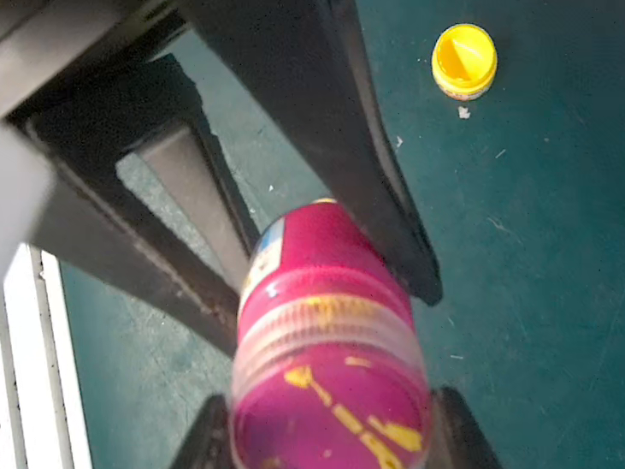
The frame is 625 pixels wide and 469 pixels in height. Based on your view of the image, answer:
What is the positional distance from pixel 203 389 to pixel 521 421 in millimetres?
171

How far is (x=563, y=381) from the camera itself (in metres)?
0.304

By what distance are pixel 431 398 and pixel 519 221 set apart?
0.755ft

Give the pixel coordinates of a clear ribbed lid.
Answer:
[332,434]

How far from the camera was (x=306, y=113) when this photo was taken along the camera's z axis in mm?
98

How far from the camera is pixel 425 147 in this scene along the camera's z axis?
0.320 metres

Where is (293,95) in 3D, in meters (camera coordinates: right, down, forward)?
(-0.003, -0.023, 0.096)

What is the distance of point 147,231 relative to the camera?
0.378ft

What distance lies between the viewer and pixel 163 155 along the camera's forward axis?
0.142 metres

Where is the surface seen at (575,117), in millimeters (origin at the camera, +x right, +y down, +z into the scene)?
(141, -59, 301)

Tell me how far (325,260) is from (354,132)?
2.3 centimetres

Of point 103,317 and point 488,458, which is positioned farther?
point 103,317

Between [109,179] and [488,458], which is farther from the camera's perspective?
[109,179]

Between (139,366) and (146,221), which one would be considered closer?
(146,221)

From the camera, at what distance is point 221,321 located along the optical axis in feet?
0.413

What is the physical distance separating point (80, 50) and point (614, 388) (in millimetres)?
293

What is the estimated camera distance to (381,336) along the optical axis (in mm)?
96

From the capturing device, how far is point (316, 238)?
0.114 m
